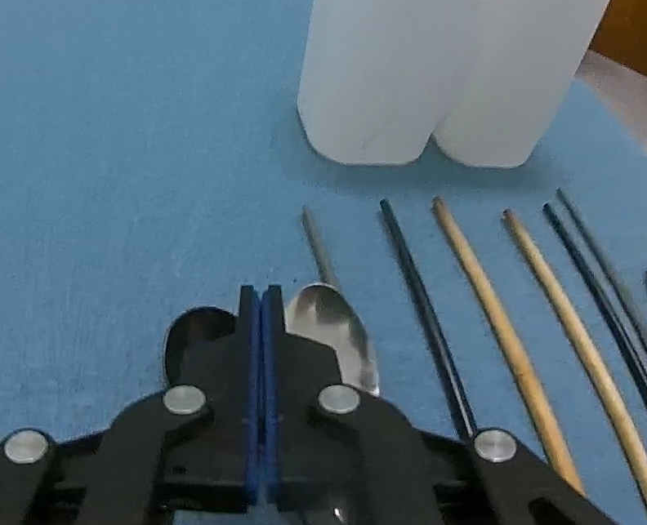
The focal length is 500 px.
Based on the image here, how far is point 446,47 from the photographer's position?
20.1cm

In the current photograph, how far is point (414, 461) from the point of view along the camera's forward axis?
0.231 ft

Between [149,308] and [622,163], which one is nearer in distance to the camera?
[149,308]

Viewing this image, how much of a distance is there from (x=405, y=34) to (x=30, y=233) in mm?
174

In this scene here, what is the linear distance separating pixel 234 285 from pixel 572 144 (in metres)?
0.263

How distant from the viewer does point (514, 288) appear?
0.705 ft

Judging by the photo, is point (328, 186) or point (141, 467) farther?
point (328, 186)

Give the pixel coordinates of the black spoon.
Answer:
[193, 335]

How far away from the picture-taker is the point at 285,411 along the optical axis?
84 mm

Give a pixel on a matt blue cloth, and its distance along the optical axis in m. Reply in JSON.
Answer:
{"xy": [27, 152], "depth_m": 0.197}

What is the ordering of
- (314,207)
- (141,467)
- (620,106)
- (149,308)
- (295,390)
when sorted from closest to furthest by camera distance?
(141,467) → (295,390) → (149,308) → (314,207) → (620,106)

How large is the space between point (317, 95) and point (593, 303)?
17.1 centimetres

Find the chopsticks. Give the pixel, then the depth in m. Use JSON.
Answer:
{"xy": [501, 327], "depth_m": 0.197}

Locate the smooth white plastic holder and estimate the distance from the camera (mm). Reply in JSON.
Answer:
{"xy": [443, 70], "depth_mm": 212}

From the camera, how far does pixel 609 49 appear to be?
82.08 inches

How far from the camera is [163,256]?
183 millimetres

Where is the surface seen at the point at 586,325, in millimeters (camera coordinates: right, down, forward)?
(123, 33, 211)

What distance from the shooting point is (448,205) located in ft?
0.791

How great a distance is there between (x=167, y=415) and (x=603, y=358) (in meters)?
0.196

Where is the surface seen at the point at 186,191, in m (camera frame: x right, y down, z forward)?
(-0.058, -0.030, 0.207)

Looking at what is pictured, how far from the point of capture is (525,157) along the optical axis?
27.5 centimetres
